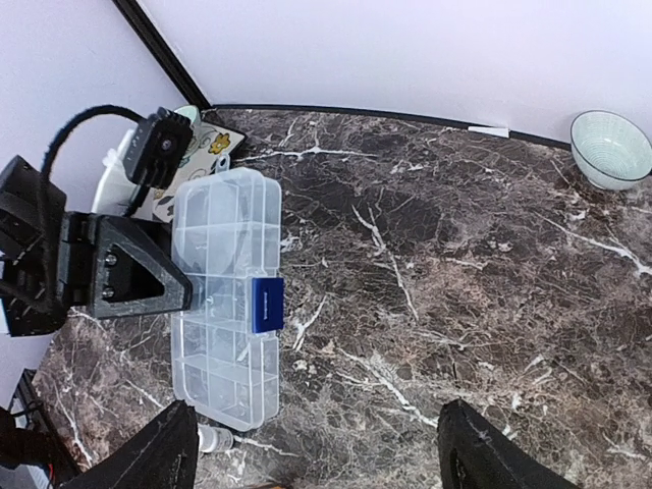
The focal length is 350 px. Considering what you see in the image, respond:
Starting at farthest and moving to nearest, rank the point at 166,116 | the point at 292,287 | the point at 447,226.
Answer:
1. the point at 292,287
2. the point at 447,226
3. the point at 166,116

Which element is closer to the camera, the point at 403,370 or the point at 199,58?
the point at 403,370

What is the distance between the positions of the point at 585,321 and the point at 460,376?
14.3cm

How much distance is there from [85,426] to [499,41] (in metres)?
0.787

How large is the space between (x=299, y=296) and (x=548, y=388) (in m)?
0.289

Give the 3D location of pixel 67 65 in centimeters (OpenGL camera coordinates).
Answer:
(-47.3, 34.1, -48.7)

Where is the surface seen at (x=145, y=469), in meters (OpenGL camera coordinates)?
(-0.039, -0.051, -0.062)

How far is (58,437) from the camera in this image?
415 mm

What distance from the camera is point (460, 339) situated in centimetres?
31.6

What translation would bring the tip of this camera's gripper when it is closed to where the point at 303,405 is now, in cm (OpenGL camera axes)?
(-1.4, -11.5, -24.3)

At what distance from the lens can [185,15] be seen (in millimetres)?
526

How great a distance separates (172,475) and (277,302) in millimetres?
92

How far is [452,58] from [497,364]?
37.3cm

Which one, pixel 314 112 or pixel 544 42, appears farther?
pixel 314 112

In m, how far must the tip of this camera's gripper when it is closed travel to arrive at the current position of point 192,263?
0.114

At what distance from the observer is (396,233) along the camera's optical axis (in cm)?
40.1

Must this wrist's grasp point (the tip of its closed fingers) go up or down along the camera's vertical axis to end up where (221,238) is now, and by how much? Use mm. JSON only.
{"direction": "up", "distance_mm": 55}

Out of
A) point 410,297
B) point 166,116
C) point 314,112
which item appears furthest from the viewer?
point 314,112

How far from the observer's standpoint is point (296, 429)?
0.326 meters

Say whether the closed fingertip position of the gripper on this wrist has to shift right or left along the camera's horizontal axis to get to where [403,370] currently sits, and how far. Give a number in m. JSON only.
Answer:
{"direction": "right", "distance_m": 0.086}

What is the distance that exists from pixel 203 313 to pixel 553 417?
0.313 m

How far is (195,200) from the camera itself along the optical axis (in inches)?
7.02

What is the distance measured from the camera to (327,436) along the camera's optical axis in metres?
0.312

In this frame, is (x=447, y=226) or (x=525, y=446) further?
(x=447, y=226)

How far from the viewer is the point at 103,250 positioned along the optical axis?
184 millimetres

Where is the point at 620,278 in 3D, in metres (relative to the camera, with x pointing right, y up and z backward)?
(0.326, -0.036, -0.274)

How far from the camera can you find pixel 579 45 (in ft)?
0.894
